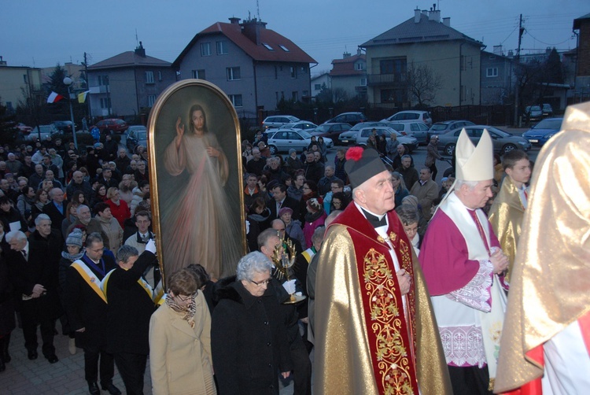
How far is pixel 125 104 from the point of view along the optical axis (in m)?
64.4

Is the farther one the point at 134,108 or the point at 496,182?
the point at 134,108

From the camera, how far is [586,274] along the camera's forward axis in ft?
6.04

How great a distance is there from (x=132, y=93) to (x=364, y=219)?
6435cm

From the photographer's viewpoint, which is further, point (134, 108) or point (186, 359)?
point (134, 108)

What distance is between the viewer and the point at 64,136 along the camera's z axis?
1432 inches

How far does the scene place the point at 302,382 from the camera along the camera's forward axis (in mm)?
4840

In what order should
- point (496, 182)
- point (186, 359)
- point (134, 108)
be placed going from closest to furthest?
point (186, 359) → point (496, 182) → point (134, 108)

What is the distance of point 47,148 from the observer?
23.9 m

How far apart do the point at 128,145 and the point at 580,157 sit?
34.1m

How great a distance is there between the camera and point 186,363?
465 cm

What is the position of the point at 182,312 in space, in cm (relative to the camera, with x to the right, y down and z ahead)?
(-92, 94, 463)

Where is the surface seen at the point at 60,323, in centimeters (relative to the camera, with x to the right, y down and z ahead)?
(-349, 187, 849)

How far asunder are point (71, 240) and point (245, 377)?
3.34 meters

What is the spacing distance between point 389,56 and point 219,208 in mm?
48948

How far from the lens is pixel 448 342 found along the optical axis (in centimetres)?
448

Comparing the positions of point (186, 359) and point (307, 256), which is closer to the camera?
point (186, 359)

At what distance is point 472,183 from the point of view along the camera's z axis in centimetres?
450

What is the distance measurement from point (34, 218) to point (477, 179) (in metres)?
8.48

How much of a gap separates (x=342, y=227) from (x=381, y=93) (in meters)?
51.8

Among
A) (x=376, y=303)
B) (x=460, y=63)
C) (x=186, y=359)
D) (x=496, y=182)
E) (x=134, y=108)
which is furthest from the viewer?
(x=134, y=108)

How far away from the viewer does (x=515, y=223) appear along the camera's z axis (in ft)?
17.6

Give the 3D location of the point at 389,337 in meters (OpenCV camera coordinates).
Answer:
(0.65, 0.96, 3.93)
